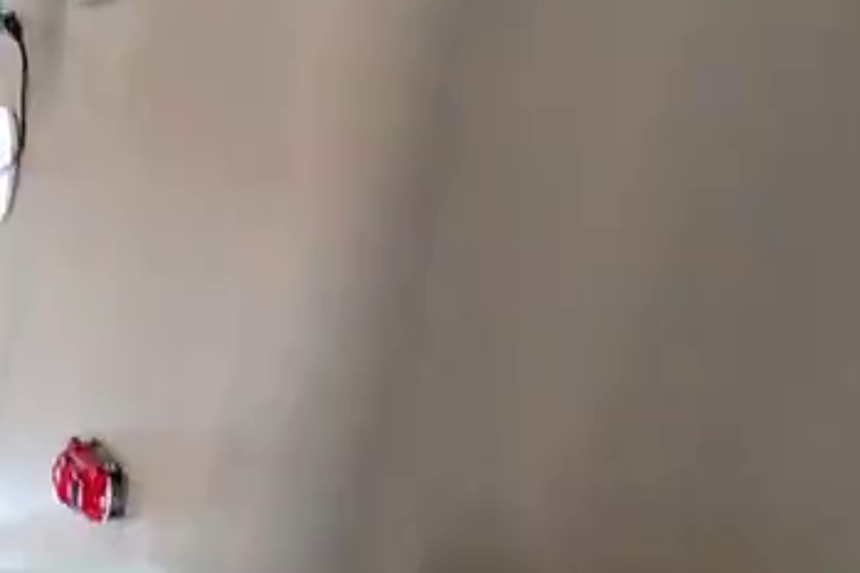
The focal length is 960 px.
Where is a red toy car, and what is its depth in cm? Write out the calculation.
Position in the image: (87, 475)
Edge pixels: (88, 440), (88, 517)
Size in the image = 517 - 440 = 77 px
Actual size: about 6.9 cm
Depth = focal length * actual size / size in the image = 960 * 6.9 / 77 = 86.0 cm
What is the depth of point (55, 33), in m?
1.030
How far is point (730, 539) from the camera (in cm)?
30.4
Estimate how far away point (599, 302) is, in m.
0.355
